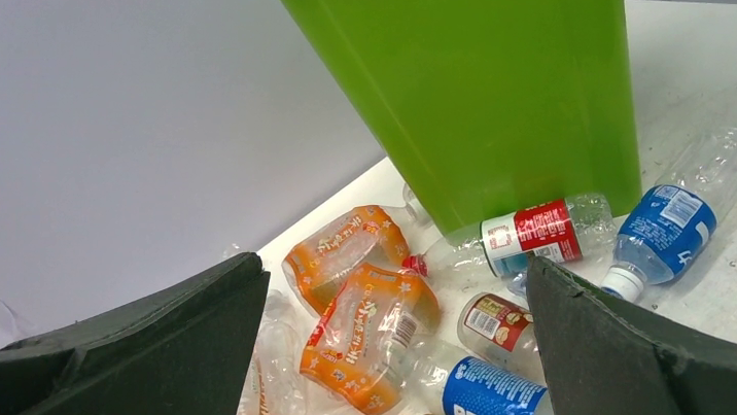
width (the red label located at 496,319):
50mm
depth to the red label located at 496,319:
397mm
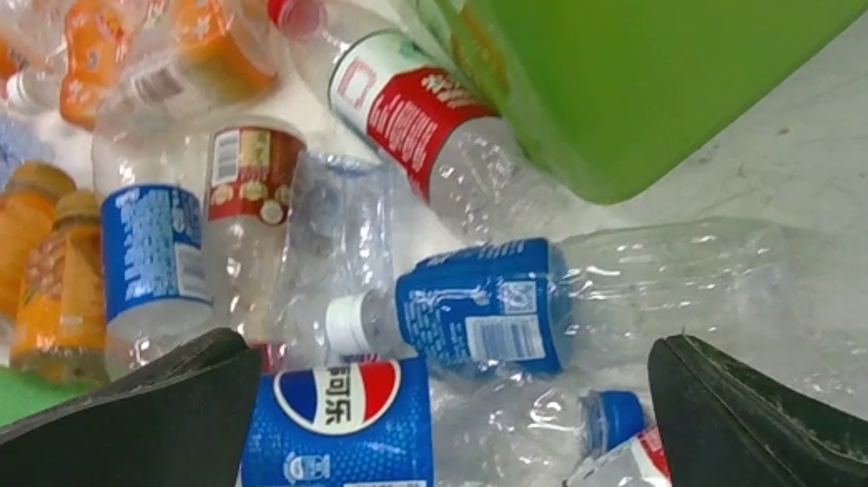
width (the blue-labelled bottle located at 541,304):
57mm
depth to the blue-labelled bottle located at 541,304:
307mm
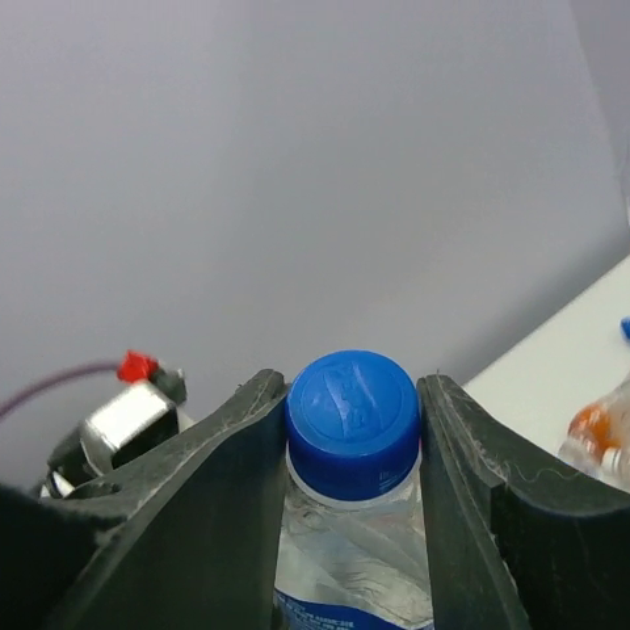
width (the blue cap located at 351,397):
26mm
depth to the blue cap located at 351,397:
118mm
